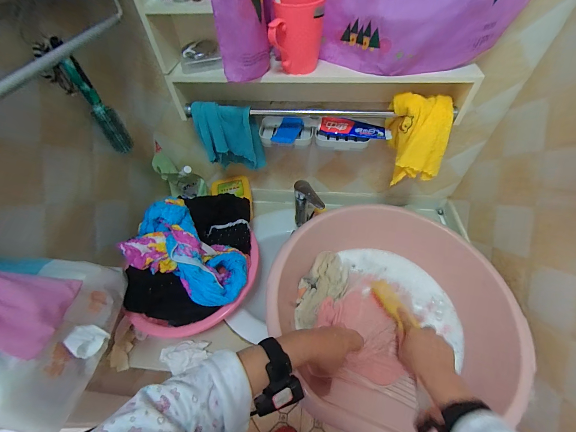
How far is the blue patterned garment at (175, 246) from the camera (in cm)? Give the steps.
Edge pixels: (142, 220), (238, 296)
True span parallel to the image plane ~ 26.0 cm
Span in the image = sqrt((238 - 142)**2 + (296 - 220)**2) = 122 px
Focal length ~ 260 px
Distance = focal length * true span / span in the image = 260 * 26.0 / 122 = 55.4 cm
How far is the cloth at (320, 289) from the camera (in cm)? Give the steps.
Edge pixels: (341, 259), (295, 326)
True span parallel to the image plane ~ 20.0 cm
Span in the image = sqrt((341 - 295)**2 + (326 - 259)**2) = 81 px
Distance = focal length * true span / span in the image = 260 * 20.0 / 81 = 64.2 cm
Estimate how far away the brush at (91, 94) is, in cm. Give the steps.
Edge pixels: (51, 37), (129, 151)
True span parallel to the image plane ~ 27.3 cm
Span in the image = sqrt((129 - 51)**2 + (151 - 37)**2) = 138 px
Distance = focal length * true span / span in the image = 260 * 27.3 / 138 = 51.4 cm
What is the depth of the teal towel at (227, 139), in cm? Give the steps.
Edge pixels: (191, 104), (265, 165)
True span parallel to the image plane ~ 23.0 cm
Span in the image = sqrt((265 - 191)**2 + (165 - 104)**2) = 96 px
Distance = focal length * true span / span in the image = 260 * 23.0 / 96 = 62.3 cm
